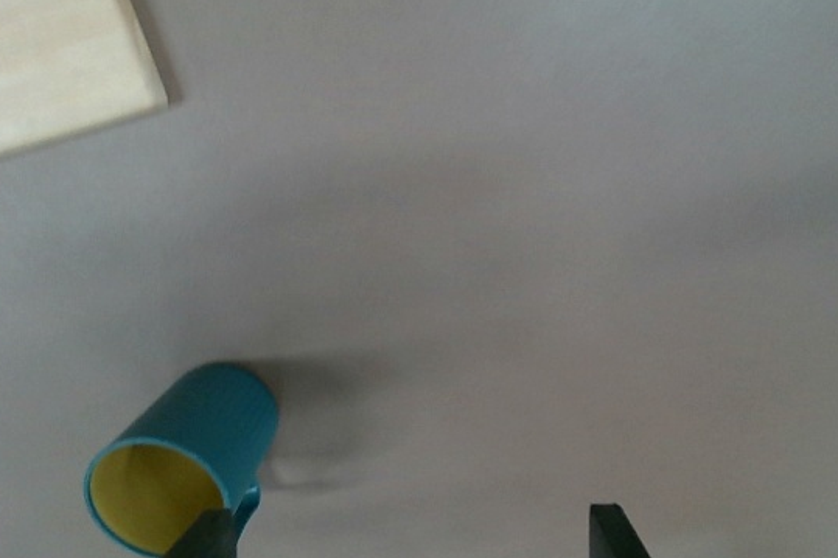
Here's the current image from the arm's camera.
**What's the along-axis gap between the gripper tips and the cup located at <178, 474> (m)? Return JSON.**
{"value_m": 0.215}

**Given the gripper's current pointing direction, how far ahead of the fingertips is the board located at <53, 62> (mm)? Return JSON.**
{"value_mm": 186}

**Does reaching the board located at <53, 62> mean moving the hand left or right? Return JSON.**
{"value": "left"}

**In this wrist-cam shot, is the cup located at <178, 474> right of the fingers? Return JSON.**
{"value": false}

